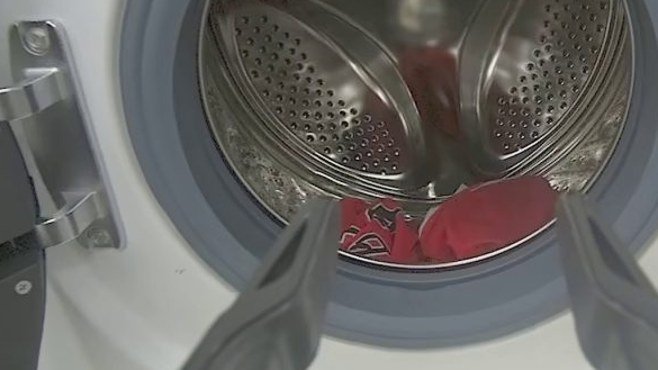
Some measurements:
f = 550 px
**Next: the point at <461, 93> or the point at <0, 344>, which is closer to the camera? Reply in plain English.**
the point at <0, 344>

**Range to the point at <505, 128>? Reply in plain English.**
Estimated at 0.713 meters.

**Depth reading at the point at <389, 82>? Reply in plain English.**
Looks like 0.702 meters.

